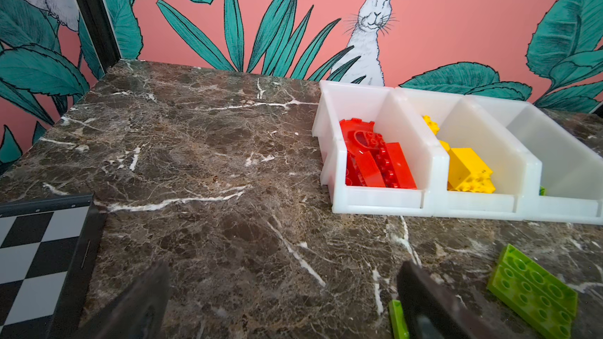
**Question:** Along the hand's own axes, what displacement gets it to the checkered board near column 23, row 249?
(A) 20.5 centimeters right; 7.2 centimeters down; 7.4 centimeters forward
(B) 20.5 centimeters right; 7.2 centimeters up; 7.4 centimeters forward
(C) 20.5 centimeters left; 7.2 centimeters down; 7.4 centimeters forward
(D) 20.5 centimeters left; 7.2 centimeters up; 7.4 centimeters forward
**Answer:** C

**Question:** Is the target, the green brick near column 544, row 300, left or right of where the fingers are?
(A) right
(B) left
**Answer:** A

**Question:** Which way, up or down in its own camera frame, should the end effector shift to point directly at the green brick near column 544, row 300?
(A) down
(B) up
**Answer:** A

